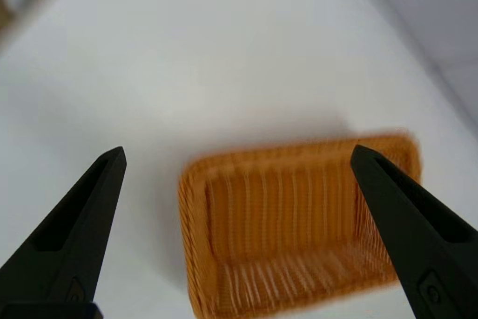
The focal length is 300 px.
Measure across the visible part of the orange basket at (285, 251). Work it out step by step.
Physical size ~ 20.3 cm
Edges: (293, 145), (314, 303)
Size in pixels = sqrt((314 - 293)**2 + (303 - 145)**2) = 159 px
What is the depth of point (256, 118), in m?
0.408
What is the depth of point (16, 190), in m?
0.346
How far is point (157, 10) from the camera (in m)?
0.359
